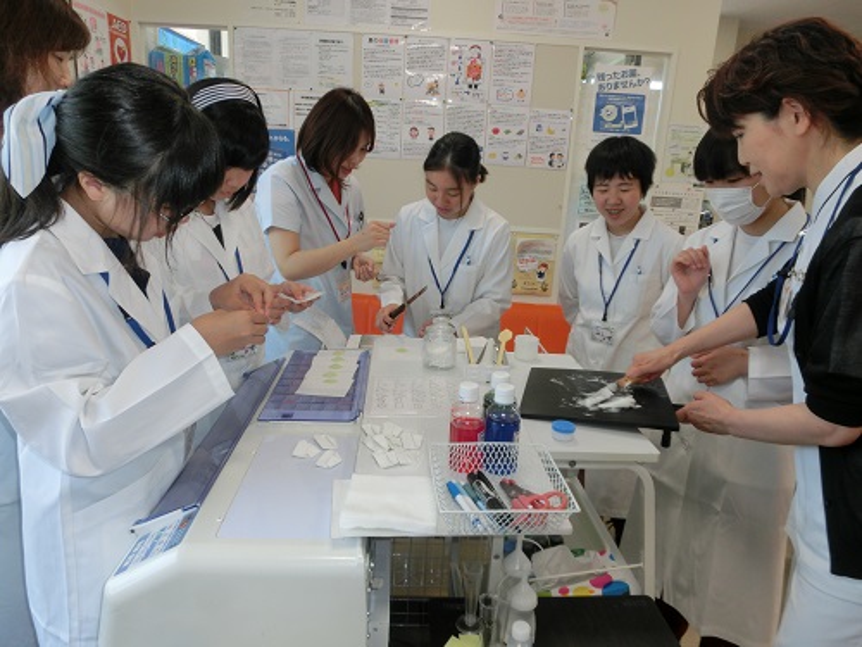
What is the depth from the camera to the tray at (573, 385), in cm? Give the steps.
Edge pixels: (523, 391), (674, 406)
Actual span across the view ≈ 33.5 cm
Span in the image = sqrt((674 - 523)^2 + (406 - 391)^2) = 152 px
Focal length ≈ 600 px
Distance from the camera = focal length * actual span / span in the image = 600 * 33.5 / 152 = 132.2 cm
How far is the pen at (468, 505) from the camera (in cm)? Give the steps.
Edge pixels: (448, 481), (484, 528)
Actual span across the view ≈ 8.6 cm
Span in the image = sqrt((484 - 448)^2 + (528 - 481)^2) = 59 px
Distance from the camera = focal length * actual span / span in the image = 600 * 8.6 / 59 = 87.5 cm
